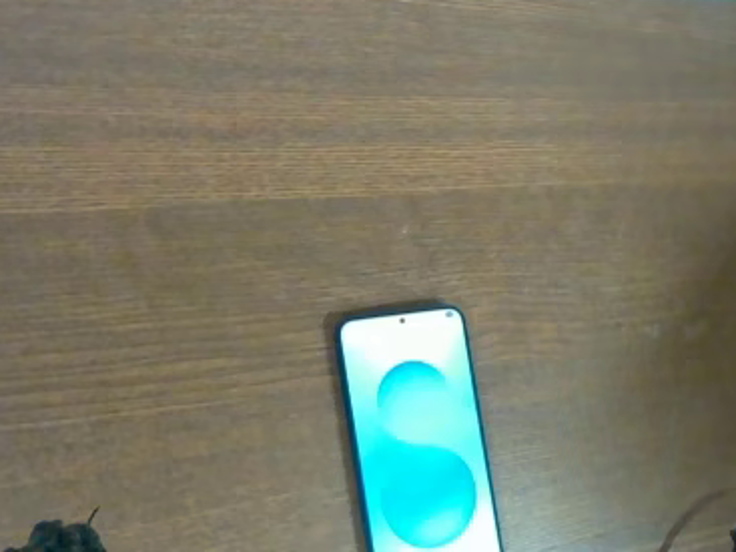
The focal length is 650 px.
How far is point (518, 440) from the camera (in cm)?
39.3
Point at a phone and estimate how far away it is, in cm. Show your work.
Pixel: (418, 438)
Endpoints: (357, 465), (483, 445)
Size in pixels = √((483 − 357)² + (465 − 445)²) = 128 px
Physical size ≈ 7.3 cm
Distance from the camera = focal length × physical size ÷ size in pixels = 650 × 7.3 ÷ 128 = 37.1 cm
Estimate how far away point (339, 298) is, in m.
0.366
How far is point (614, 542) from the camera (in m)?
0.408
